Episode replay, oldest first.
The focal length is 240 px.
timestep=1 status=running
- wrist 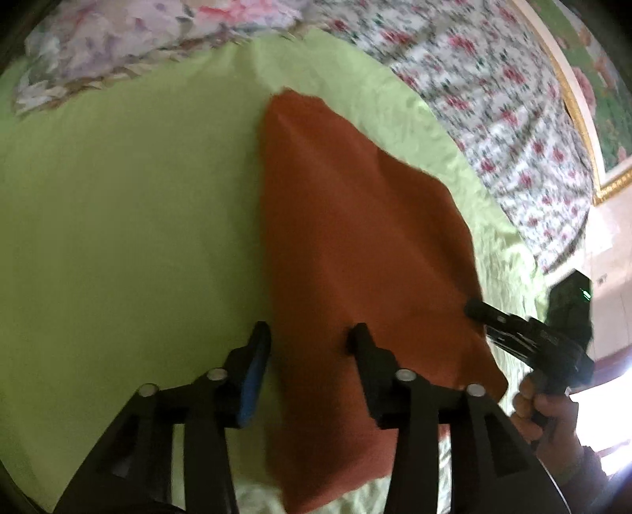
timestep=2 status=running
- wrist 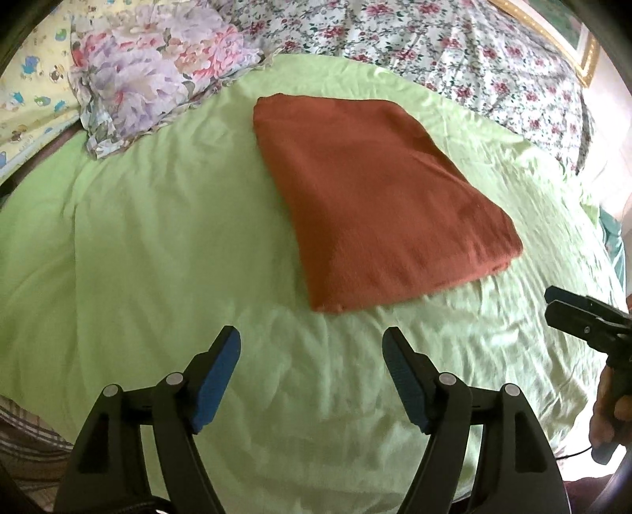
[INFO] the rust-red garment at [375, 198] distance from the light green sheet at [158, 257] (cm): 20.3
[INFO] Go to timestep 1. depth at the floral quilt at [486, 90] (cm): 28.3
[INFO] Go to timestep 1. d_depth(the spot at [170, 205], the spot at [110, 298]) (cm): 3.3
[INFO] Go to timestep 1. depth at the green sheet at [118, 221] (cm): 11.2
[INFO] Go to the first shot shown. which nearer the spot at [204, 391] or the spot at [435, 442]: spot at [435, 442]
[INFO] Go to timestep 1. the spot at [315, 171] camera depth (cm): 16.4
